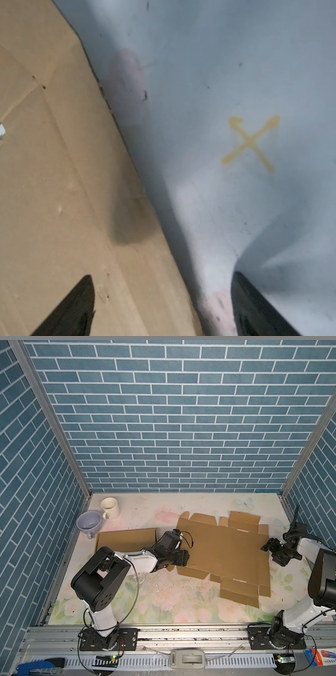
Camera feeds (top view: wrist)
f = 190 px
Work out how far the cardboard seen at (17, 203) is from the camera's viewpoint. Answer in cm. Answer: 14.2cm
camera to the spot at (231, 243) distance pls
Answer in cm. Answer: 9.3cm
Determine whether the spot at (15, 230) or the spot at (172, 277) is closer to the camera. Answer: the spot at (172, 277)
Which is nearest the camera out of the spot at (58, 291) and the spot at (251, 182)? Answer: the spot at (251, 182)
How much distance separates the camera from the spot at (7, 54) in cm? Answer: 11.2cm
